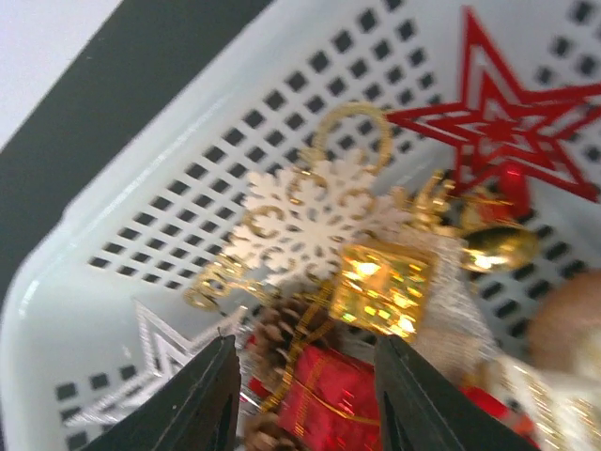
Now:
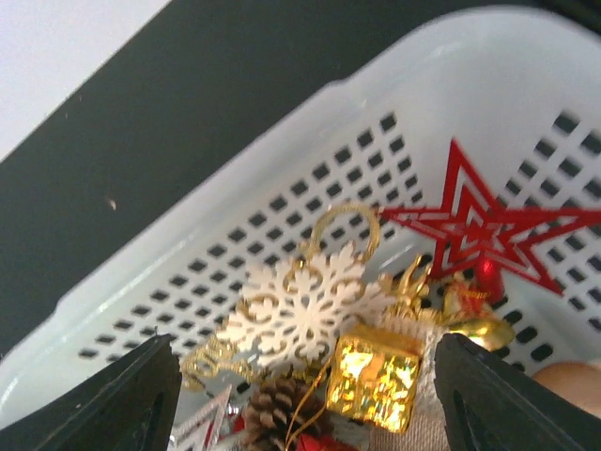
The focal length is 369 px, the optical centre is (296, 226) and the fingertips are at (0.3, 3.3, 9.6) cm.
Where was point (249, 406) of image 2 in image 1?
[258, 322]
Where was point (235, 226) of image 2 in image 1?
[229, 127]
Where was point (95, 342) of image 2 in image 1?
[103, 250]
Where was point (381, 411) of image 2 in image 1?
[389, 320]
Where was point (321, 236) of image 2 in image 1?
[327, 143]
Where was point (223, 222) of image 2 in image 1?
[217, 121]
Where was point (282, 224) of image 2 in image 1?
[282, 126]
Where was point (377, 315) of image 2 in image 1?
[390, 230]
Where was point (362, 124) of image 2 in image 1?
[363, 3]
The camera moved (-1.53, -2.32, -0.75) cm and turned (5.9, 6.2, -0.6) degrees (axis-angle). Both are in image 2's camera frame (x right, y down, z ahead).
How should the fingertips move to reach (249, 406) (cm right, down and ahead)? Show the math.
Match in image 1: (258, 322)
Lens distortion: small
With the camera's turn undone = (258, 322) rotated by (-5.9, -6.2, 0.6) degrees = (214, 365)
Disparity in y = 365 - 406 = -41 px
Pixels from centre = 365 - 226 = 139 px
Depth = (focal length * move down - pixels from centre * move ahead) / disparity = (369 * (-2.32) - 139 * (-0.75)) / (-41) = (-856.08 - (-104.25)) / (-41) = -751.83 / (-41) = 18.3 cm
Right of the camera = (x - centre x) * depth / focal length = (249 - 296) * 18.3 / 369 = -2.3 cm
Down from the camera = (y - centre y) * depth / focal length = (406 - 226) * 18.3 / 369 = 8.9 cm
From the fingertips = (right, down, depth) - fingertips = (-2.3, 8.9, 18.3) - (0.3, 3.3, 9.6) = (-2.6, 5.6, 8.7) cm
Between the fingers? no
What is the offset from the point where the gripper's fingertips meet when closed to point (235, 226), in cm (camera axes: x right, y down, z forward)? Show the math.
Match in image 1: (229, 127)
Lens distortion: small
With the camera's turn undone = (229, 127) rotated by (-5.9, -6.2, 0.6) degrees = (190, 164)
Disparity in y = 164 - 226 = -62 px
Pixels from centre = 164 - 226 = -62 px
Depth = (focal length * move down - pixels from centre * move ahead) / disparity = (369 * (-2.32) - (-62) * (-0.75)) / (-62) = (-856.08 - 46.5) / (-62) = -902.58 / (-62) = 14.6 cm
Right of the camera = (x - centre x) * depth / focal length = (235 - 296) * 14.6 / 369 = -2.4 cm
Down from the camera = (y - centre y) * depth / focal length = (226 - 226) * 14.6 / 369 = 0.0 cm
From the fingertips = (right, down, depth) - fingertips = (-2.4, 0.0, 14.6) - (0.3, 3.3, 9.6) = (-2.7, -3.3, 5.0) cm
Between the fingers? no
